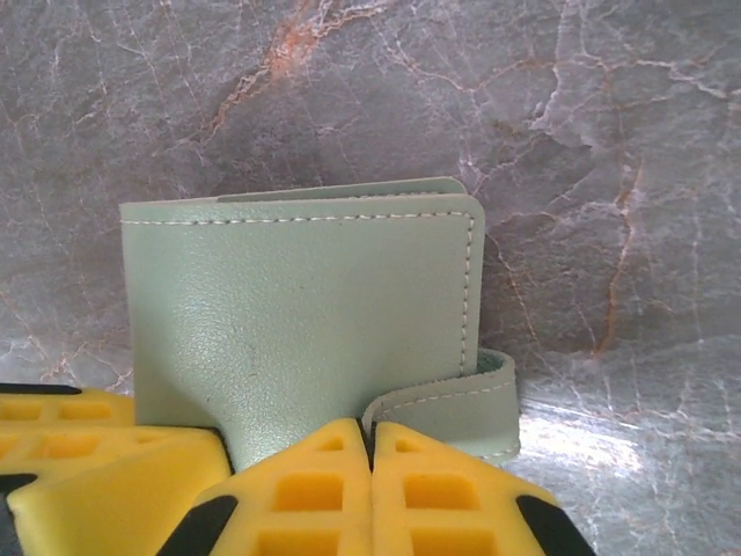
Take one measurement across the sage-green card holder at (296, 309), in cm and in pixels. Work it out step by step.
Real size ~ 7.5 cm
Opposite edges: (133, 346), (478, 319)
Apparent size = sqrt((478 - 133)**2 + (346 - 319)**2) = 346 px
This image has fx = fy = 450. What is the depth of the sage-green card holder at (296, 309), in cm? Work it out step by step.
Depth = focal length * real size / apparent size = 450 * 7.5 / 346 = 9.8 cm
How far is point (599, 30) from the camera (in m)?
0.088
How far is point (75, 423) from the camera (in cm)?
9.6
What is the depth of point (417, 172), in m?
0.107
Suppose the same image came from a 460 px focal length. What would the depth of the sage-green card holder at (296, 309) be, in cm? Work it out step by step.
Depth = focal length * real size / apparent size = 460 * 7.5 / 346 = 10.0 cm
